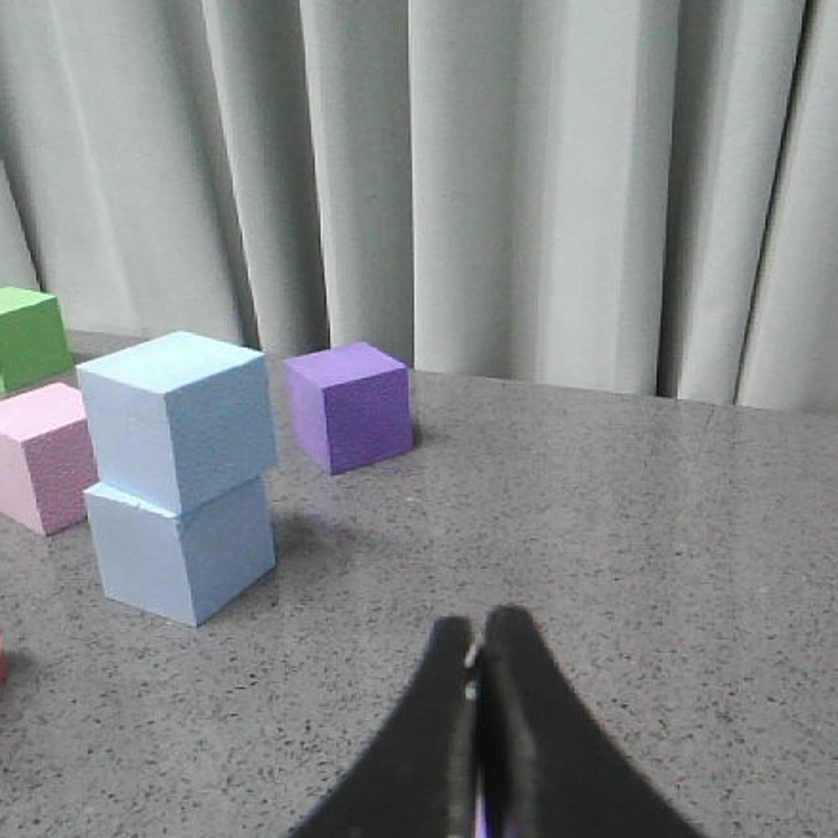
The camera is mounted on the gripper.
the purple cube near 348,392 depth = 58 cm.
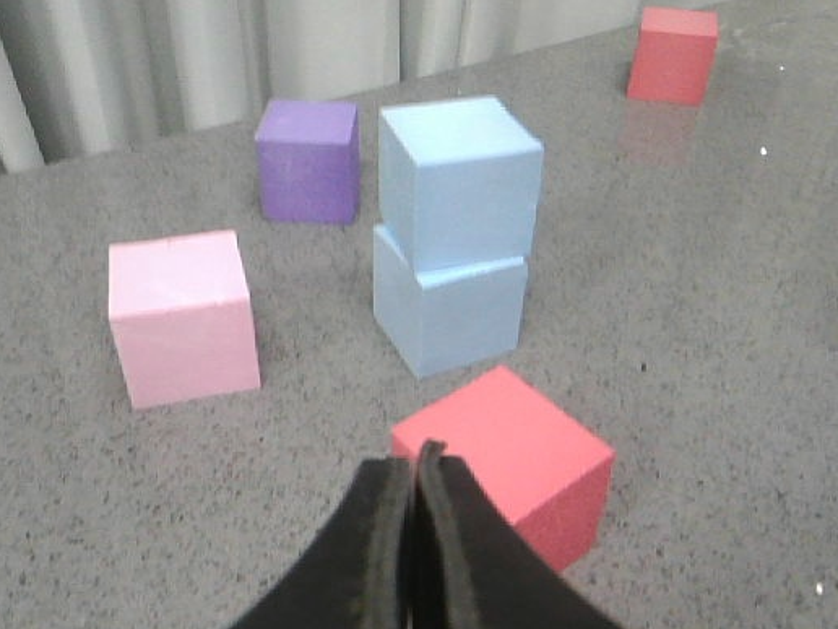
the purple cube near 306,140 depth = 49 cm.
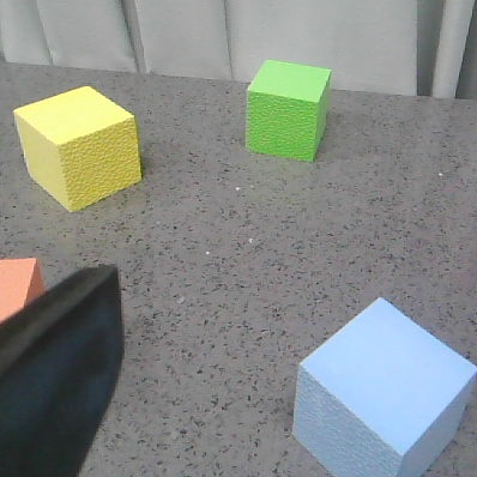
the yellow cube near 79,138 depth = 41 cm.
